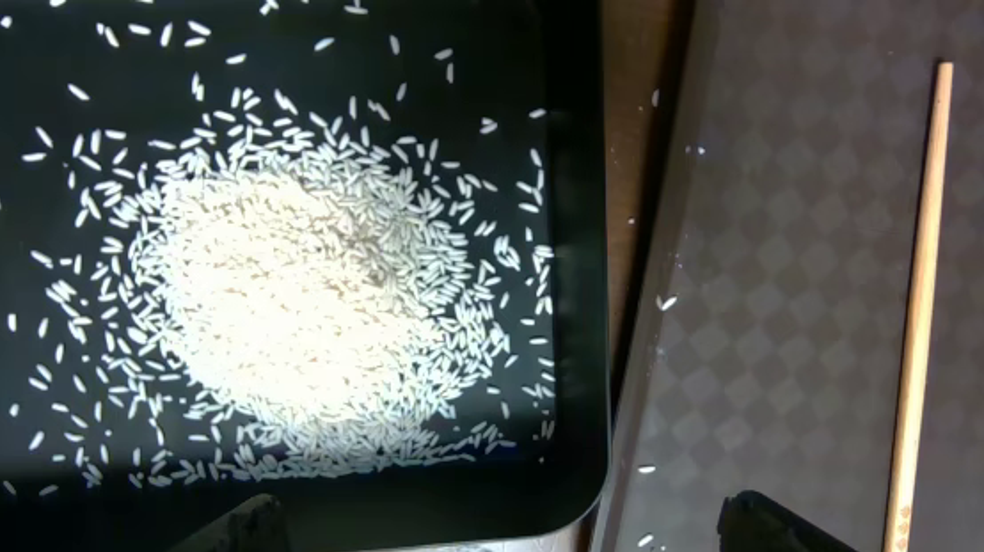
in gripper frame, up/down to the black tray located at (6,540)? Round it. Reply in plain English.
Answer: The end-effector-frame vertical offset from the gripper line to the black tray located at (6,540) comes out to 3 inches down.
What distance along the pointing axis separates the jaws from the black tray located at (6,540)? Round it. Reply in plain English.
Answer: Projected onto the approach axis, the distance from the fingertips to the black tray located at (6,540) comes to 3 inches.
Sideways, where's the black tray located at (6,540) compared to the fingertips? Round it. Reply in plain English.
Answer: Seen from the wrist camera, the black tray located at (6,540) is offset from the fingertips by 7 inches to the left.
